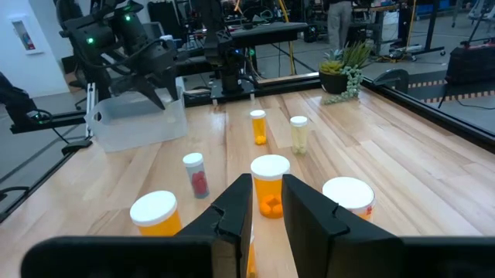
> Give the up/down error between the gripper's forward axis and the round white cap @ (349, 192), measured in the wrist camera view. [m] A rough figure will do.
Should be 0.07 metres down.
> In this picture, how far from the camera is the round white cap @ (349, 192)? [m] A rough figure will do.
The camera is 0.23 metres from the round white cap @ (349, 192).
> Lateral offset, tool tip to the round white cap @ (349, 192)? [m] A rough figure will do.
It's 0.09 metres right.
